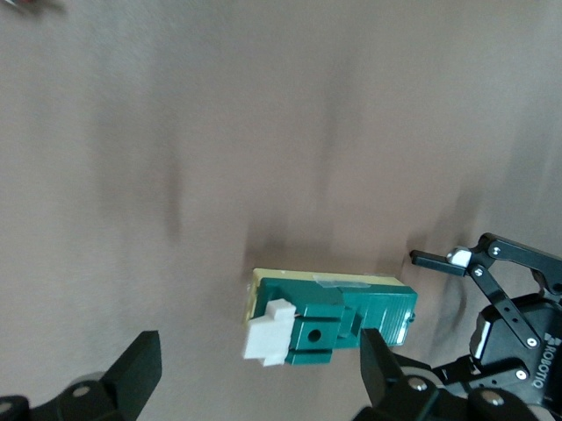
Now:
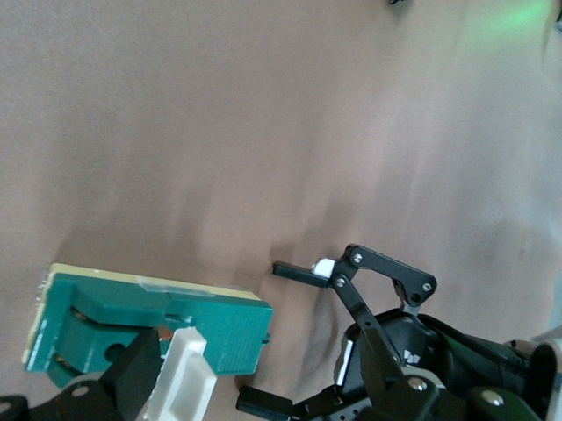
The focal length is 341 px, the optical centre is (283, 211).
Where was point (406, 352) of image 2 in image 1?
[546, 334]
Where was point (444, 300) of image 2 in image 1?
out of view
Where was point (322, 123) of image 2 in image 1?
[454, 120]
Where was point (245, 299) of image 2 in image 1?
[393, 286]
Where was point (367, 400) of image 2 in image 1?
[506, 373]
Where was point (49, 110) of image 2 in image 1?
[245, 157]
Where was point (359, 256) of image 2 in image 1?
[497, 249]
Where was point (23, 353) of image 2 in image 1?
[241, 329]
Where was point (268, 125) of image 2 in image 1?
[405, 134]
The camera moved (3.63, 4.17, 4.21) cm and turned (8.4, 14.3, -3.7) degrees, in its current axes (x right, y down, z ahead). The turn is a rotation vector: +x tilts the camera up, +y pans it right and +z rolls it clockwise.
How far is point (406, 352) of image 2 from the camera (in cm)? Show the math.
In image 1: (546, 334)
Lens distortion: small
With the camera's turn undone = (546, 334) rotated by (-8.4, -14.3, 3.7) degrees = (433, 385)
Shift in y = 385 - 352 = 33 px
Pixels from centre = 385 - 211 = 174 px
Depth = (focal length * move down - pixels from centre * move ahead) / shift = (341 * 4.17 - 174 * 4.21) / 33 = (1421.97 - 732.54) / 33 = 689.43 / 33 = 20.9 cm
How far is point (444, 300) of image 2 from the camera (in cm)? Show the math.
In image 1: out of view, so can't triangulate
Depth by eye ≈ 37.4 cm
